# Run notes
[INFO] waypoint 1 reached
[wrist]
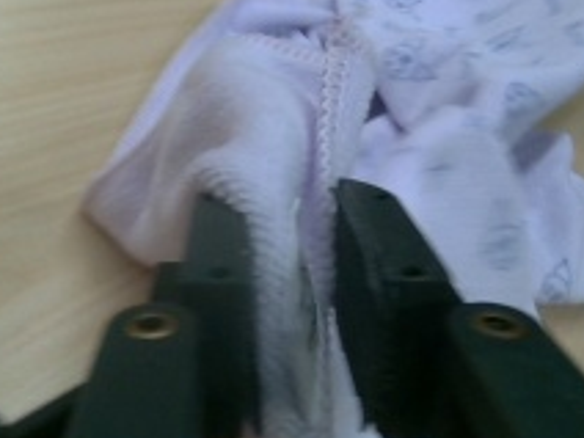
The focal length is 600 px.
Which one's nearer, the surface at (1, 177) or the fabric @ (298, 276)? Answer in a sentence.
For the surface at (1, 177) versus the fabric @ (298, 276), closer to the camera is the fabric @ (298, 276).
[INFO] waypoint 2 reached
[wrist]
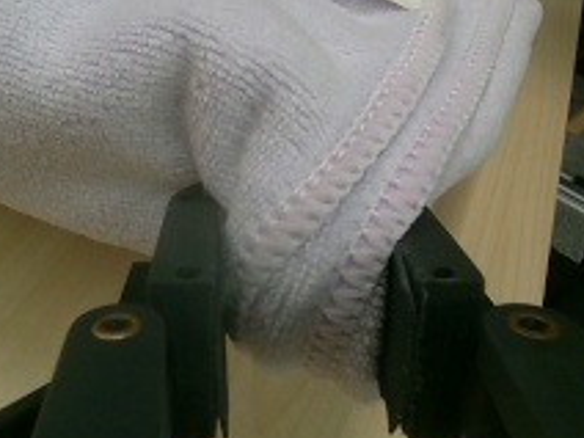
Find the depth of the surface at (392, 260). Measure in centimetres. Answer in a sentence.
By my estimate, the surface at (392, 260) is 9 centimeters from the camera.
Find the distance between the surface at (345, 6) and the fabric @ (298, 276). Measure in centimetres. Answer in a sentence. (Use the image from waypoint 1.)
A straight line from the surface at (345, 6) to the fabric @ (298, 276) would be 29 centimeters long.
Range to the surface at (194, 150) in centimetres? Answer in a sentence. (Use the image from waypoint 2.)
The estimated depth of the surface at (194, 150) from the camera is 10 centimeters.
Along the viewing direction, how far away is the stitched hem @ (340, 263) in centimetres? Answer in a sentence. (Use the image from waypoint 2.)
The stitched hem @ (340, 263) appears at a camera distance of 9 centimeters.
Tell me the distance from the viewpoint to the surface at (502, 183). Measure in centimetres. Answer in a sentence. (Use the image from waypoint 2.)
Measured from the camera, the surface at (502, 183) is 24 centimeters away.
